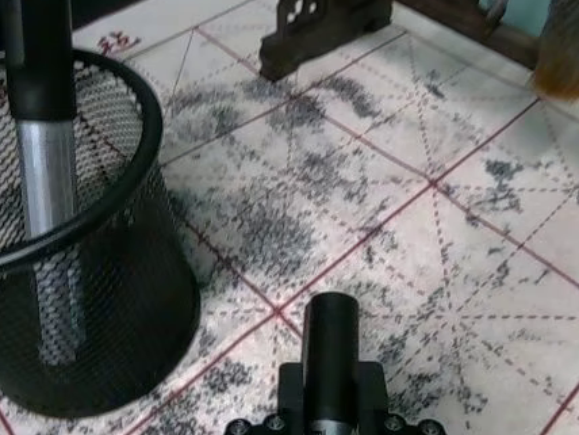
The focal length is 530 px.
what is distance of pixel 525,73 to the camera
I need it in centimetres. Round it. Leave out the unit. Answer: 32
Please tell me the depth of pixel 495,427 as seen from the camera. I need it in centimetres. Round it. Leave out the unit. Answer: 19
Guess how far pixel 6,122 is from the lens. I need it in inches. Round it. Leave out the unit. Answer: 8
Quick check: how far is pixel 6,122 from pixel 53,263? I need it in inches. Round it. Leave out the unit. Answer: 4
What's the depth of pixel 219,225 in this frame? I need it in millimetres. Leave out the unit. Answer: 245
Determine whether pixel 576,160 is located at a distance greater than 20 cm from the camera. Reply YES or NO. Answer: YES.
